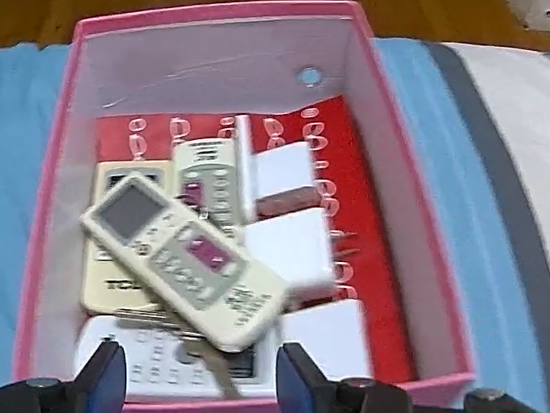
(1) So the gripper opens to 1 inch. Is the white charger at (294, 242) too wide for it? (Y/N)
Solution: Y
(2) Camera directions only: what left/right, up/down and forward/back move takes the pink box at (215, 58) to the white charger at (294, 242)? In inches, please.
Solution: 1.7 inches right, then 5.4 inches down, then 3.5 inches back
